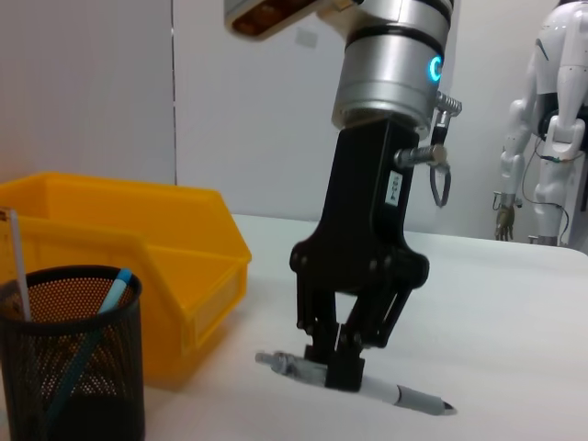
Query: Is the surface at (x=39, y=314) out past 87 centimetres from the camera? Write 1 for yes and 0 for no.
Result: 0
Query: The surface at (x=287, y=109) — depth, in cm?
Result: 82.5
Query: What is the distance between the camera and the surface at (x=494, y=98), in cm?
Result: 234.4
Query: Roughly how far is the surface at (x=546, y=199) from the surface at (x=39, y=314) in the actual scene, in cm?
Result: 169.3
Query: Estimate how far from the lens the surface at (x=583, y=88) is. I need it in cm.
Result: 169.4
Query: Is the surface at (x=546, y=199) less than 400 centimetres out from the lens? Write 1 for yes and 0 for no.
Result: 1
